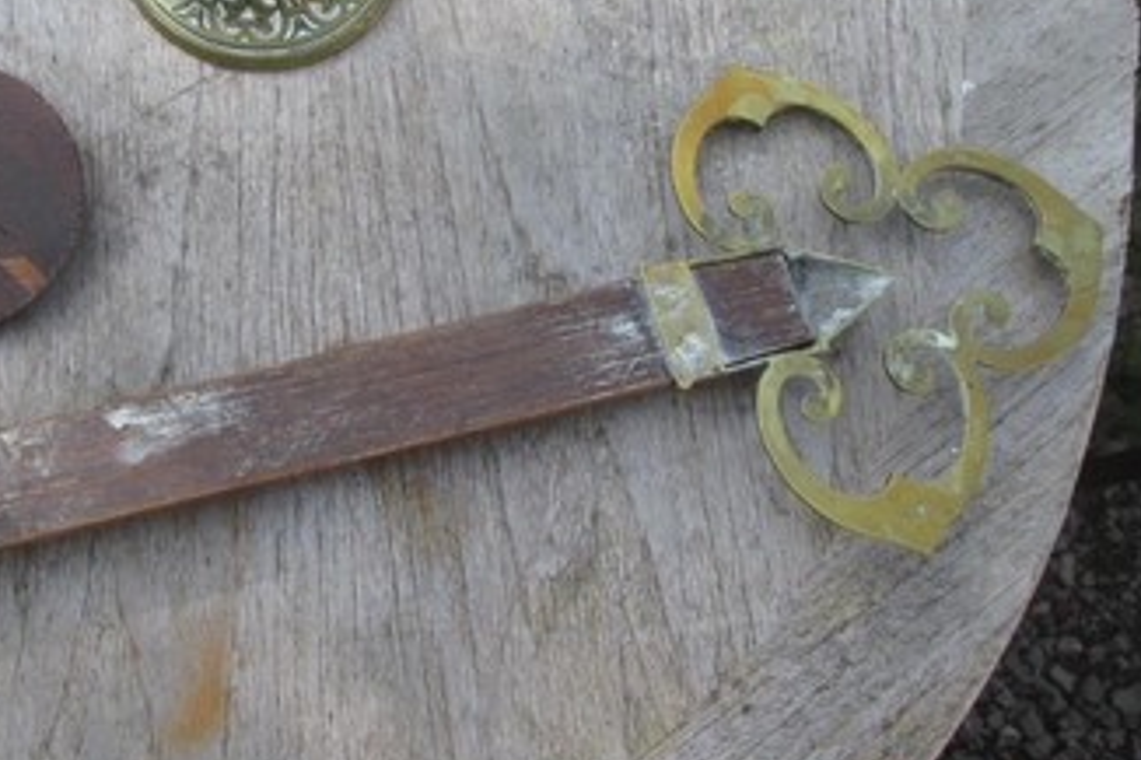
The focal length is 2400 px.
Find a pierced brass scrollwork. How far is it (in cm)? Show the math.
Pixel: (908, 348)
Opposite edges: (789, 78), (978, 485)
Apparent size = √((978 − 789)² + (485 − 78)²) = 449 px
Real size ≈ 12.9 cm
Depth = focal length × real size / apparent size = 2400 × 12.9 / 449 = 69.0 cm
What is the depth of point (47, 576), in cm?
66.1
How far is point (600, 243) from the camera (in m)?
0.696
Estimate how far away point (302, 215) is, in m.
0.695
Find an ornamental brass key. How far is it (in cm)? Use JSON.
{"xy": [327, 397], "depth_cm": 65.8}
